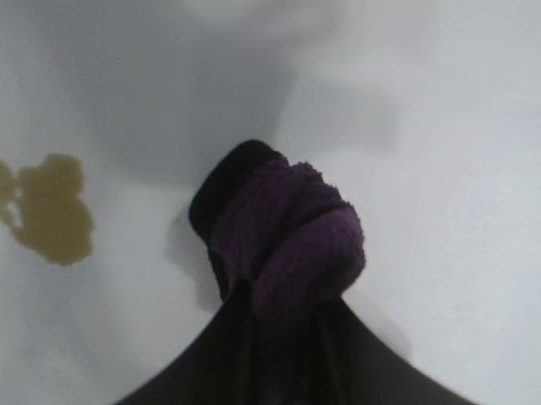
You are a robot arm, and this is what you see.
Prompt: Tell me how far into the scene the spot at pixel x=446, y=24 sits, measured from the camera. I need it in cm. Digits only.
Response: 16.4

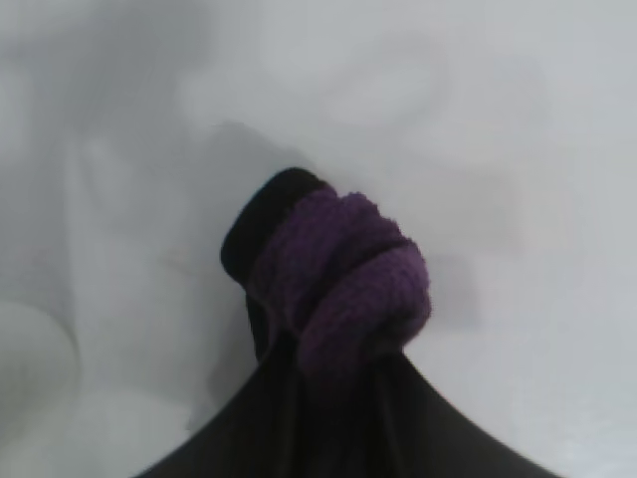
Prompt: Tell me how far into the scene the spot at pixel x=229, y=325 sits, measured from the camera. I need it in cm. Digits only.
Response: 16.5

